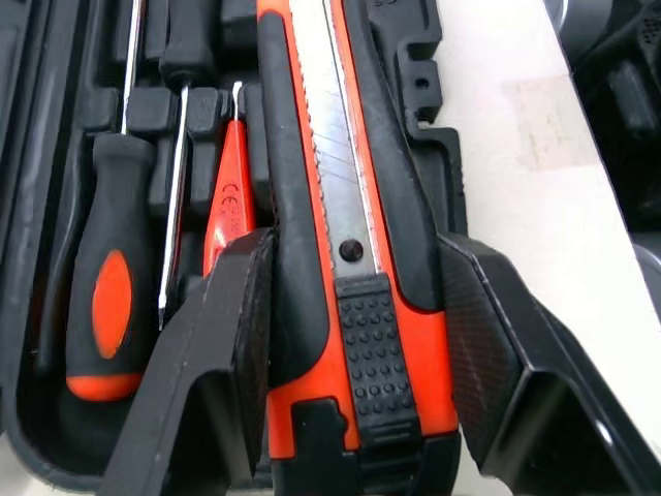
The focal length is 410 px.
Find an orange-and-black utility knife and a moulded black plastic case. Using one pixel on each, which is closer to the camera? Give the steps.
Orange-and-black utility knife: pixel (364, 415), depth ≈ 7.7 cm
Moulded black plastic case: pixel (63, 47), depth ≈ 16.1 cm
Depths: 7.7 < 16.1
Closer: orange-and-black utility knife
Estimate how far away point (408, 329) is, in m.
0.084
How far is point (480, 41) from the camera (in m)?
0.196
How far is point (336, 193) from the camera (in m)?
0.097
